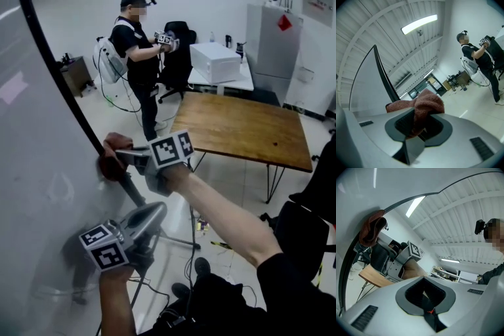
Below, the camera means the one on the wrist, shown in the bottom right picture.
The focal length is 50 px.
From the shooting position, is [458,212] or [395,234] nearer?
[458,212]

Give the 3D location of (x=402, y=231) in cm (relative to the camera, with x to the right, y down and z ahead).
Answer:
(-88.1, -101.1, 231.4)

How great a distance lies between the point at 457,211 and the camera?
0.898 meters

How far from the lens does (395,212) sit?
200.7cm

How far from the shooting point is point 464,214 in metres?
0.831

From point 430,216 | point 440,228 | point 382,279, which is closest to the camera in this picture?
point 382,279

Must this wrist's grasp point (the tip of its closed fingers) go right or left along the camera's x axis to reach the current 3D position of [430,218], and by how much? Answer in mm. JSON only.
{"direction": "right", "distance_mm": 347}

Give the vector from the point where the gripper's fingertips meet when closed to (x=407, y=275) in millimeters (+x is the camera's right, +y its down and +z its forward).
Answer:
(-58, 23, 41)

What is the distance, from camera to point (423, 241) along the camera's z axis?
2912 mm

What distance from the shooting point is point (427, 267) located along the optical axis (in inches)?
126.42

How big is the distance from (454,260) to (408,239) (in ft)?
8.939

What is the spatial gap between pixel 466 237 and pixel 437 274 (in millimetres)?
3162

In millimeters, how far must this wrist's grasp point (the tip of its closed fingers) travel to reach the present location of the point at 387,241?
142

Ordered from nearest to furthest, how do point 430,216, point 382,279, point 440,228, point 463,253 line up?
1. point 382,279
2. point 430,216
3. point 440,228
4. point 463,253

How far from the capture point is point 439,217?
1.419 metres

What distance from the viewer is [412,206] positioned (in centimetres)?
118.5

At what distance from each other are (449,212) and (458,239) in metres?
1.136

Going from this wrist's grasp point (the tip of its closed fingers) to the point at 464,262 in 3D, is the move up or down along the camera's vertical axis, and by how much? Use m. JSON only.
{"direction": "down", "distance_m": 0.630}

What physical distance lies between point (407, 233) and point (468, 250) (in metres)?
3.076

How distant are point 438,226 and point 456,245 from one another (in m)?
1.091

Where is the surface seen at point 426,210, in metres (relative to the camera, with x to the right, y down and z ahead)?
(0.194, -1.498, 1.481)

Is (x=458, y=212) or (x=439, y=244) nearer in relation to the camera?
(x=458, y=212)

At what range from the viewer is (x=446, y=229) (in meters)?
1.661

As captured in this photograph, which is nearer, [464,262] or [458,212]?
[458,212]

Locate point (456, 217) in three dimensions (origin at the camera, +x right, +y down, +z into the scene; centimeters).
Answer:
(107.3, -103.4, 105.5)

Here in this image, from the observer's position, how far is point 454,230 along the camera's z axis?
4.783ft

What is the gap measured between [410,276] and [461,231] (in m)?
2.013
